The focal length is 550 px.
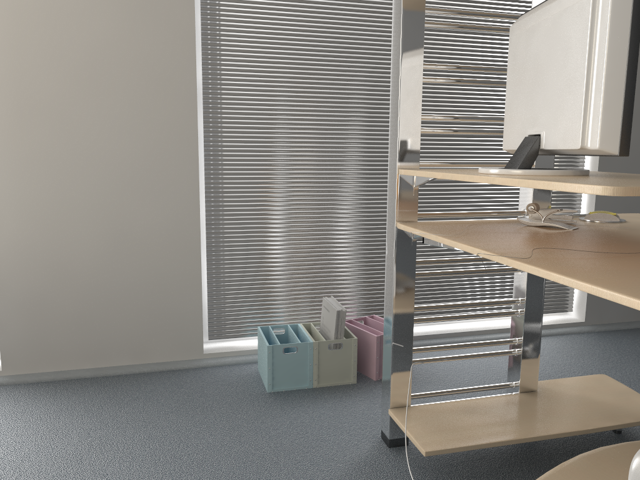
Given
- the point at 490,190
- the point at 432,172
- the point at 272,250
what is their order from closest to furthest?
1. the point at 432,172
2. the point at 272,250
3. the point at 490,190

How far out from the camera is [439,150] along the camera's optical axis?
8.76 ft

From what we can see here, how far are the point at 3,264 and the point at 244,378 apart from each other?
1058 mm

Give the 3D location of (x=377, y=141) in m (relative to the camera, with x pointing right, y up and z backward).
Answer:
(0.27, 0.46, -2.58)

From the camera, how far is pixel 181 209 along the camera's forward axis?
2327 millimetres

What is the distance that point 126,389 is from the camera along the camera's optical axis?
219cm

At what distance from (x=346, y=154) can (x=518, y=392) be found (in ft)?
4.14

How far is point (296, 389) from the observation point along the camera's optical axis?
221 cm

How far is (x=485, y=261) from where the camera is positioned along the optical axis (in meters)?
1.79

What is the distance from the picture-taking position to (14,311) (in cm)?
222

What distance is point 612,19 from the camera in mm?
1026

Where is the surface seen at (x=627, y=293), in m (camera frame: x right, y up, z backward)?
(0.46, -0.08, -0.83)

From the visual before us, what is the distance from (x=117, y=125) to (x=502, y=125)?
1.79 m

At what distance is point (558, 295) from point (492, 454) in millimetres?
1490

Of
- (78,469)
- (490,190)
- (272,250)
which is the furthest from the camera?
(490,190)

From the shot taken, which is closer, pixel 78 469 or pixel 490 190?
pixel 78 469

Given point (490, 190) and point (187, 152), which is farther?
point (490, 190)

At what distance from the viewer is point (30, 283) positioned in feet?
7.27

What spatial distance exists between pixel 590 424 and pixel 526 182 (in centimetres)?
100

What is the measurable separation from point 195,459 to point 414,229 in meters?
0.97

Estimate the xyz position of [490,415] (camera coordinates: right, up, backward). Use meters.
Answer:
(0.53, -0.54, -1.71)

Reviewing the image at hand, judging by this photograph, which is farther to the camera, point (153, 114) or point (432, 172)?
point (153, 114)

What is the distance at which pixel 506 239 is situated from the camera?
1343 millimetres
